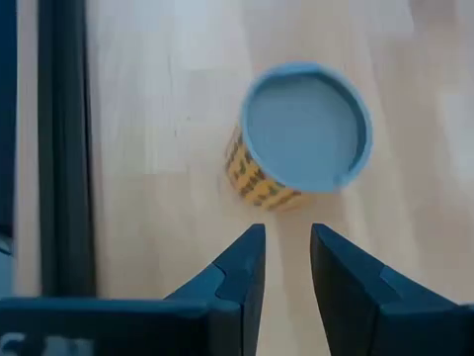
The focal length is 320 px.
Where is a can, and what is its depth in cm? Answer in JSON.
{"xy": [300, 141], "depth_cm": 15.1}
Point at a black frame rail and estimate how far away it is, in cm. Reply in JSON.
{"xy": [68, 260], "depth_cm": 15.6}
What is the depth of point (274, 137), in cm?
14.8
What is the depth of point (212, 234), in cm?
18.5
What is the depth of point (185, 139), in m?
0.20
